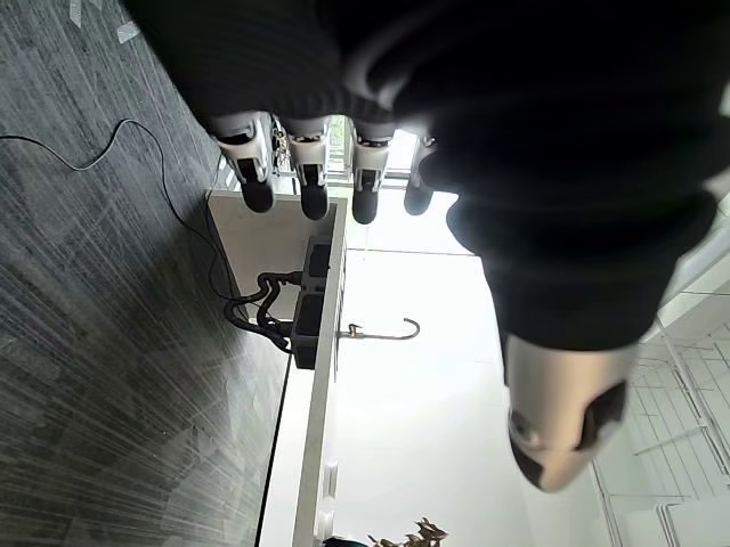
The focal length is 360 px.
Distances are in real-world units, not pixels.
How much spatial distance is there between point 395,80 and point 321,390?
43.54 inches

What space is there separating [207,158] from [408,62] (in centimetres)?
185.7

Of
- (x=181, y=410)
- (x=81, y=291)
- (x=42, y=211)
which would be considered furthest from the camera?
(x=181, y=410)

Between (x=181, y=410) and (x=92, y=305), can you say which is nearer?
(x=92, y=305)

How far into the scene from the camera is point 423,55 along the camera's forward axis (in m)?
0.077

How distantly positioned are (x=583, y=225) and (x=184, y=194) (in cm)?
168.4

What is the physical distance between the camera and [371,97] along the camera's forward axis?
3.72 inches

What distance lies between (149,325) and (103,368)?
10.15 inches

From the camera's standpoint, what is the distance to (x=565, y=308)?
10.0 centimetres

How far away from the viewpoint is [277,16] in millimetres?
85

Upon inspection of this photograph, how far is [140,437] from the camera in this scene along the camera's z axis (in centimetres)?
129.2

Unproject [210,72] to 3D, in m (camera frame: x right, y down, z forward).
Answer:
(-0.045, -0.061, 0.095)

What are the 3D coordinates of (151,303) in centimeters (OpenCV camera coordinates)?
(-83.2, 3.4, 130.1)

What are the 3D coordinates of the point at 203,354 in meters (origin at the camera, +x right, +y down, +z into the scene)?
(-0.872, 0.313, 1.791)

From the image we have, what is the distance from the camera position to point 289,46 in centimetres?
8.4

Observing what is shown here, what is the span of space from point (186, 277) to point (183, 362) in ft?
1.284

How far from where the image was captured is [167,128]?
1.306 metres

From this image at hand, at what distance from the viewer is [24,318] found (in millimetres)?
799

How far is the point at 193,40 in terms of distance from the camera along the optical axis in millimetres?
86

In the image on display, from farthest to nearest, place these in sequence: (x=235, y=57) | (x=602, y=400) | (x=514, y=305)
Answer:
1. (x=602, y=400)
2. (x=514, y=305)
3. (x=235, y=57)

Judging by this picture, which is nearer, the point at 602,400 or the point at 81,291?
the point at 602,400

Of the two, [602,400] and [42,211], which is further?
[42,211]

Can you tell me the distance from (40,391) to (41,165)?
55.7 centimetres
